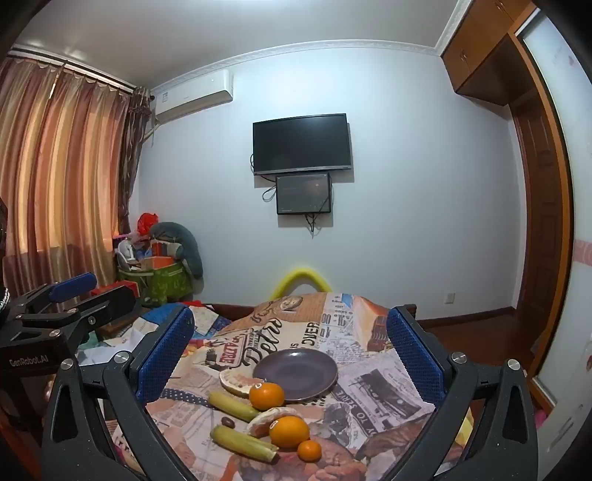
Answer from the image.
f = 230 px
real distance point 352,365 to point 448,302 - 1.61 meters
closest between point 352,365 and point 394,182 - Point 352,365
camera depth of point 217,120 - 1.75 meters
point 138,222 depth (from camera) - 1.95 meters
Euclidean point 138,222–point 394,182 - 2.37 meters
